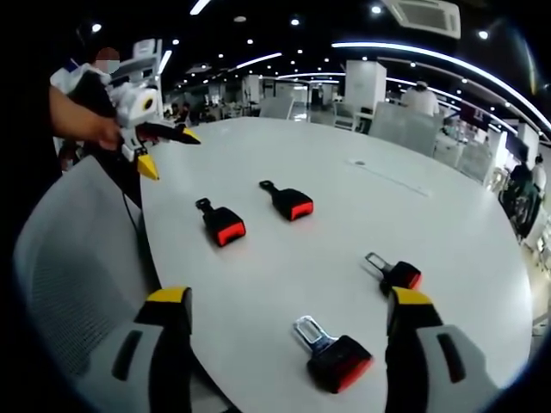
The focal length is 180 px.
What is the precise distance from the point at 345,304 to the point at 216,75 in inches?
290.57

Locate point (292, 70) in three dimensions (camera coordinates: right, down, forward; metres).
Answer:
(0.405, -5.253, 5.324)

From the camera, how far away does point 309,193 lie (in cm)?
38.5

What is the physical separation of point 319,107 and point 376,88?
2.13 meters

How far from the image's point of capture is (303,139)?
2.568ft

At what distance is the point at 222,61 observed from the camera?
444.1 cm

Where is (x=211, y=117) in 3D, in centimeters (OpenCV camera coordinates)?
(-224.6, -301.1, 497.6)

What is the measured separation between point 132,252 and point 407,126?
135.2 cm

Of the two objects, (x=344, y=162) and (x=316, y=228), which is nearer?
(x=316, y=228)

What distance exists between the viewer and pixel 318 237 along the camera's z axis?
0.908ft

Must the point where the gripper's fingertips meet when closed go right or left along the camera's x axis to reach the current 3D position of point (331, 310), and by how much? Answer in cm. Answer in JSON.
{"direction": "right", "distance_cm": 5.3}

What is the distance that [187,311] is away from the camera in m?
0.08

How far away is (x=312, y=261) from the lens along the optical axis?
0.782ft

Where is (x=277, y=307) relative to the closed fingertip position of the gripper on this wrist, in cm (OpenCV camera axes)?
(-0.8, 4.6, 5.8)

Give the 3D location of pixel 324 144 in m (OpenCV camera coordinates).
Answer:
(0.183, -0.289, 0.731)

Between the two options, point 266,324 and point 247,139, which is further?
point 247,139

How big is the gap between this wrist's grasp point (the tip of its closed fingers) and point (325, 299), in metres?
0.09

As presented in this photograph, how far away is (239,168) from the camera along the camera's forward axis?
1.657 feet

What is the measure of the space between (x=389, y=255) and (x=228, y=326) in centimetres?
24.0

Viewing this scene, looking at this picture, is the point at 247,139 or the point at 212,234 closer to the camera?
the point at 212,234

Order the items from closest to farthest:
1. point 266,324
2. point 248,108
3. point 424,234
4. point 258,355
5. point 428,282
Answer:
point 258,355 → point 266,324 → point 428,282 → point 424,234 → point 248,108

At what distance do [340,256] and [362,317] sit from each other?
9.6 cm

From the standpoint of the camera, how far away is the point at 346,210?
0.33 metres

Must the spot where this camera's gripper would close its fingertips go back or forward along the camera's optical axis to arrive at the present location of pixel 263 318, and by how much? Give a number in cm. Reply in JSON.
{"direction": "forward", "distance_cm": 4.7}

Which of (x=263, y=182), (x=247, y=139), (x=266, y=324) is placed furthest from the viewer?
(x=247, y=139)

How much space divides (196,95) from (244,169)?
6.83 meters

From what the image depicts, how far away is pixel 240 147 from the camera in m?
0.69
